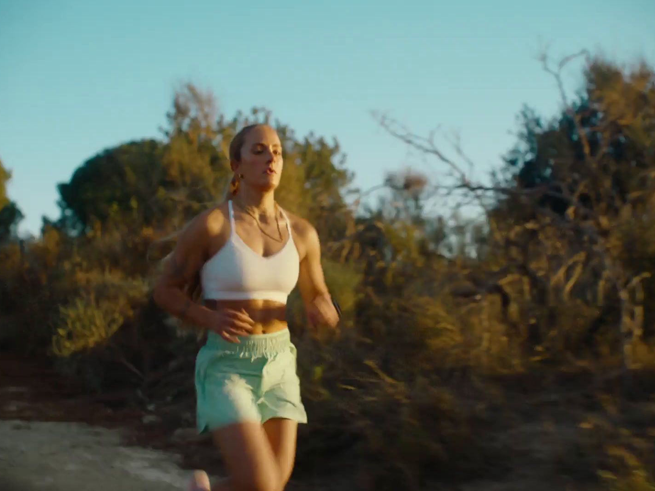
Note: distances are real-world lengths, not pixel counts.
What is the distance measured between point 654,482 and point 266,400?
2469 millimetres

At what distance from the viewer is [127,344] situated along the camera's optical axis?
9804 millimetres

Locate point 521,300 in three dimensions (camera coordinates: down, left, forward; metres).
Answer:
(0.54, -1.90, 7.88)

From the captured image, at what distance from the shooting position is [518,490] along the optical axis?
500 centimetres

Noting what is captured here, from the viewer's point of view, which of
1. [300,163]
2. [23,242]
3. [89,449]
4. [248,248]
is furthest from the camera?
[23,242]

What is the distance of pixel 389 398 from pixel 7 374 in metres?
7.62

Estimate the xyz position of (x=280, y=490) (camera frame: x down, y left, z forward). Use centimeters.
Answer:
(92, 18, 303)

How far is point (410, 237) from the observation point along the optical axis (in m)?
9.07

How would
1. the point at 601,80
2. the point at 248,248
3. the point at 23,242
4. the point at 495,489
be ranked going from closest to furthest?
the point at 248,248 < the point at 495,489 < the point at 601,80 < the point at 23,242

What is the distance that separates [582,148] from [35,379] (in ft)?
25.6

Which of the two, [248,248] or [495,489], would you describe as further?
[495,489]

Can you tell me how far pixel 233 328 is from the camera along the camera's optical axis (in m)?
3.04

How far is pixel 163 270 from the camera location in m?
3.24

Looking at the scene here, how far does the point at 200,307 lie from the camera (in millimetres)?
3084

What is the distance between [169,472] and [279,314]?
3.54m

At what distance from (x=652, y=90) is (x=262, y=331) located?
6796 mm

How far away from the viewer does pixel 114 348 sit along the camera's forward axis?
973cm

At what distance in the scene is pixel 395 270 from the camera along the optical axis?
347 inches

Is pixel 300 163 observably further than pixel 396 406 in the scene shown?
Yes

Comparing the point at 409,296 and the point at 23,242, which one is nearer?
the point at 409,296

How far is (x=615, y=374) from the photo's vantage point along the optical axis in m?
6.32

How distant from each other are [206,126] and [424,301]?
599cm

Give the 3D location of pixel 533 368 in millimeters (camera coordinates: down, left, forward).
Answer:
(1048, -1746, 6836)
